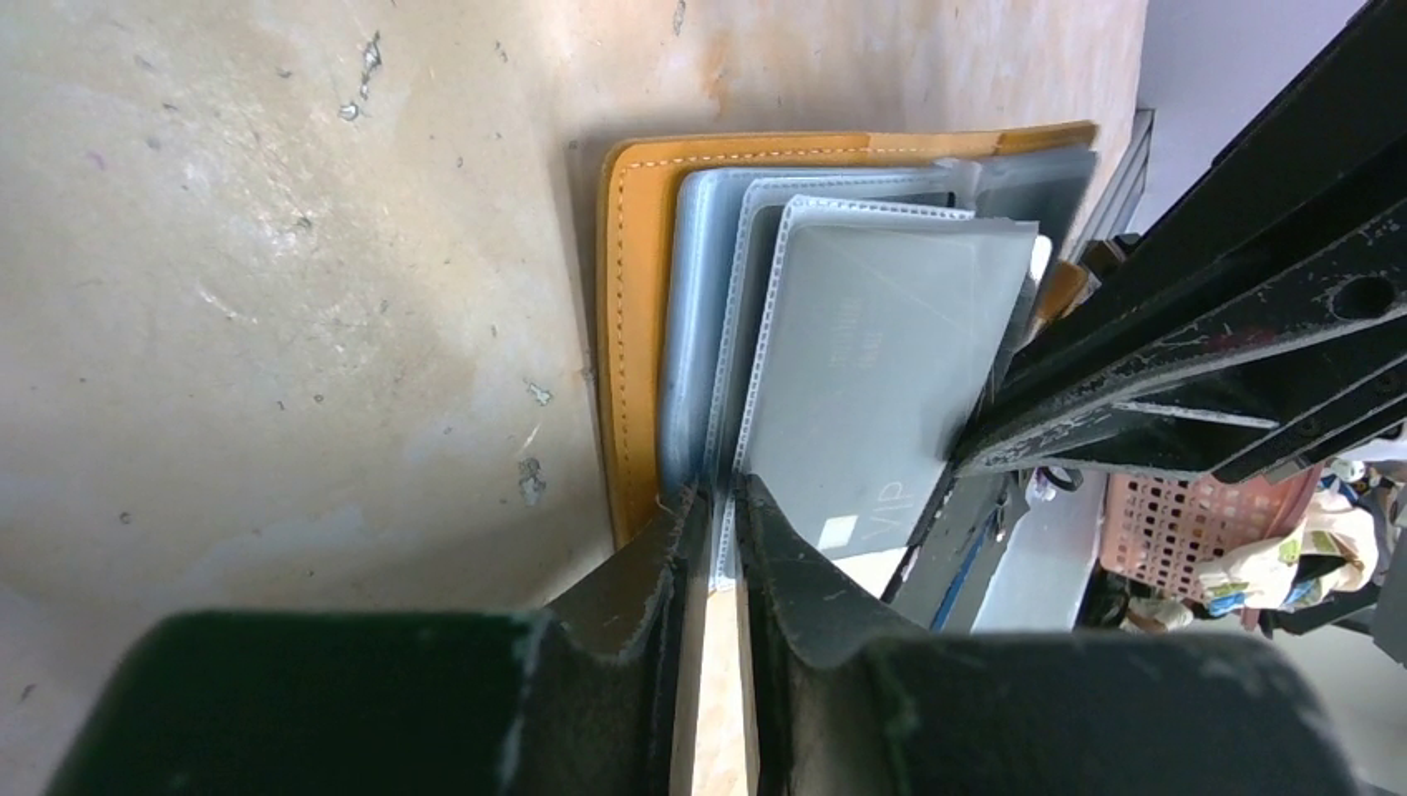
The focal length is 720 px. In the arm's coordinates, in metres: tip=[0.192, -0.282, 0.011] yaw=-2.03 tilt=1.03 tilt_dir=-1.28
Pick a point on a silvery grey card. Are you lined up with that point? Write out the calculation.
Silvery grey card: at (880, 382)
Where the gripper would land, going straight down: (715, 490)
Offset right in the picture ≈ 0.022 m
Offset up in the picture ≈ 0.023 m
Picture right, in the arm's axes = (cos(yaw), sin(yaw)) = (cos(-2.03), sin(-2.03)) = (-0.443, -0.896)
Picture up, in the arm's axes = (-sin(yaw), cos(yaw)) = (0.896, -0.443)
Move = offset right × picture right + offset up × picture up = 0.022 × (-0.443, -0.896) + 0.023 × (0.896, -0.443) = (0.011, -0.030) m
New position = tip + move = (0.192, -0.282) + (0.011, -0.030) = (0.203, -0.312) m
Length of the move = √(0.011² + (-0.030)²) = 0.032 m
Lined up (within 0.02 m)? 0.032 ≥ 0.02, so no
